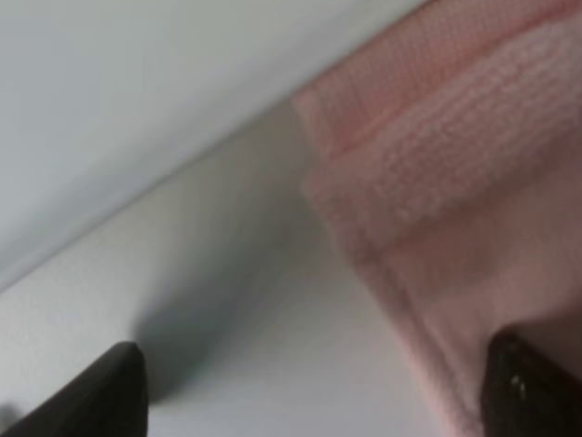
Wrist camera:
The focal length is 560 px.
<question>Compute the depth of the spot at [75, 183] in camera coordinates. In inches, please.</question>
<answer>4.4 inches.</answer>
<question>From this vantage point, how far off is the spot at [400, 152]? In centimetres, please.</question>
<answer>10.4 centimetres.</answer>
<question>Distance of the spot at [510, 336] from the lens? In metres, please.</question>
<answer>0.107 metres.</answer>
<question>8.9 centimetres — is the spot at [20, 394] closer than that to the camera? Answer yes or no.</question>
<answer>No.</answer>
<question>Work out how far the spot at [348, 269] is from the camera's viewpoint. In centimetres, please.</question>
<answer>11.9 centimetres.</answer>
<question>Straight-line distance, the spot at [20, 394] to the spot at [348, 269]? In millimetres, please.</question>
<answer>76 millimetres.</answer>
